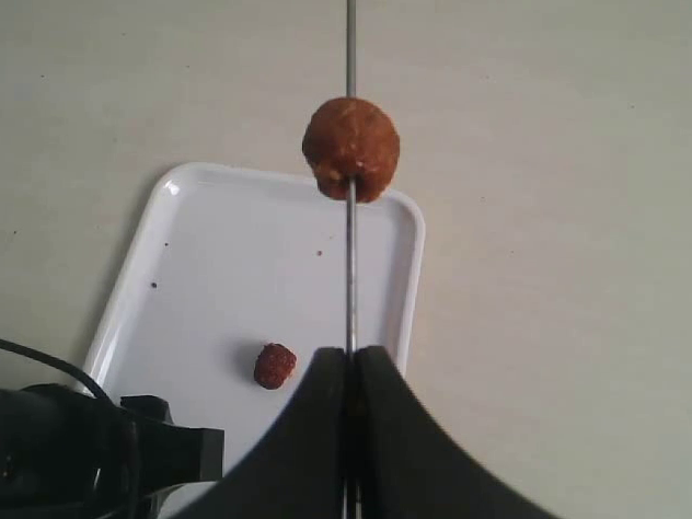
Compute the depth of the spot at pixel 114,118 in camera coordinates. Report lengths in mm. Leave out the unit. 421
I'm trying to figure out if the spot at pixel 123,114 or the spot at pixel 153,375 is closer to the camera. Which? spot at pixel 153,375
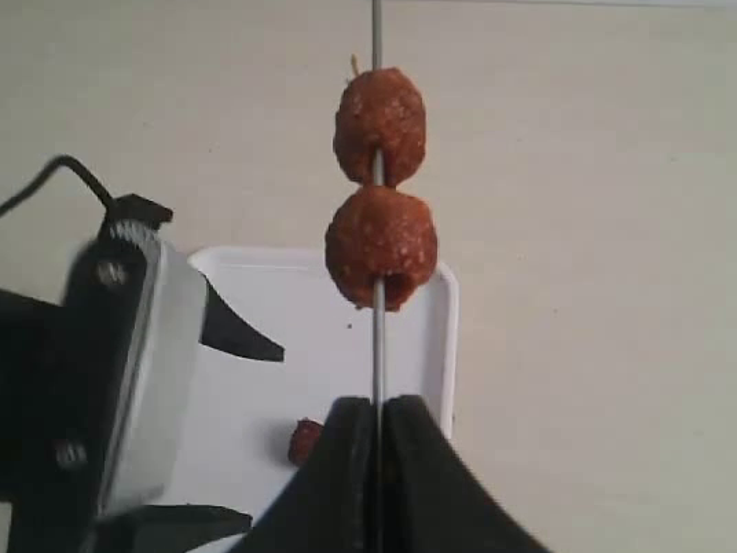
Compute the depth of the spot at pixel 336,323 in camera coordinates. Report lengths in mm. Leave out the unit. 432
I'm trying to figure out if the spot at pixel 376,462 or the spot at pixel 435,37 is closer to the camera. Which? spot at pixel 376,462
